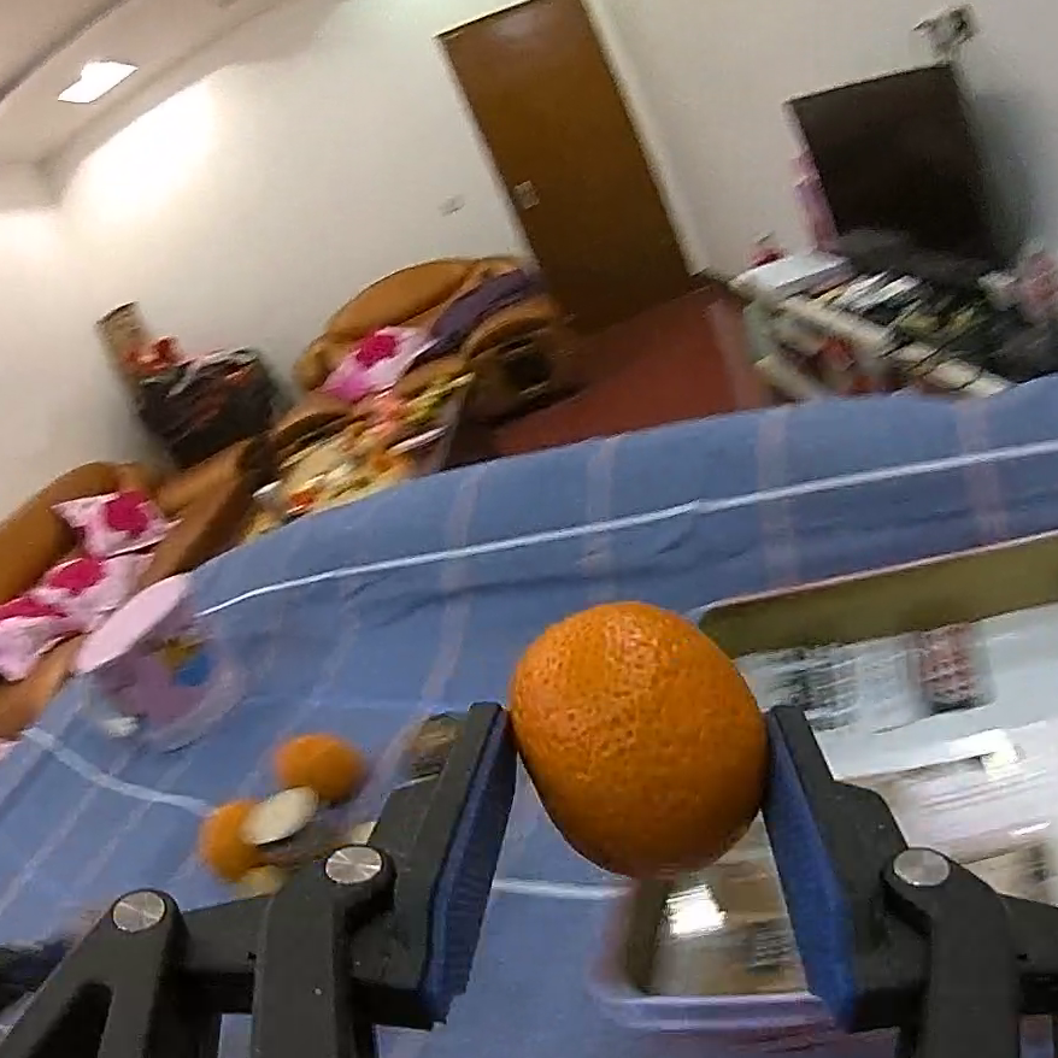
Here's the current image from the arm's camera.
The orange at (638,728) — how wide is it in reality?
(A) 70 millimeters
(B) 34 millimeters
B
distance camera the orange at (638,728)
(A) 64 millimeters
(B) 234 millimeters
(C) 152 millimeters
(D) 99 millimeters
D
